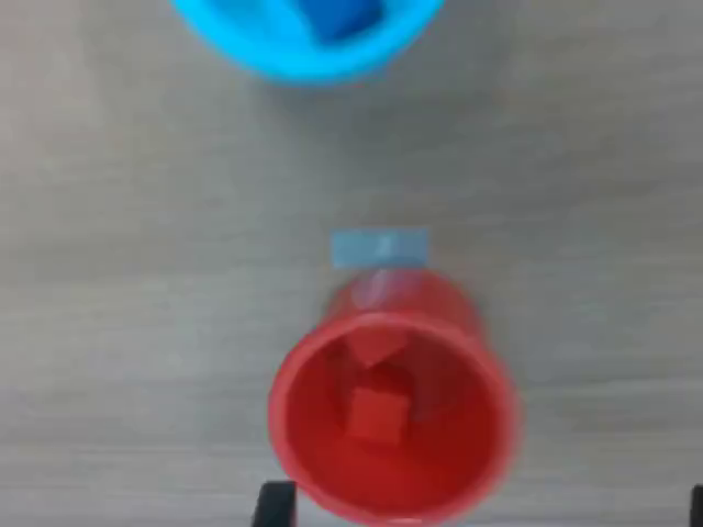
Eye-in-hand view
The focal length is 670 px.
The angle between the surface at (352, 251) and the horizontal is 0°.
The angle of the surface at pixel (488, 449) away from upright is 9°.
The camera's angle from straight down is 22°.
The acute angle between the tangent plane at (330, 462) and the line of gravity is 5°.
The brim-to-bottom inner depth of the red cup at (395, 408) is 0.073 m.
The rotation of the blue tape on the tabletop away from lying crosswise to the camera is 2°.
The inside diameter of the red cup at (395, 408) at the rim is 0.084 m.
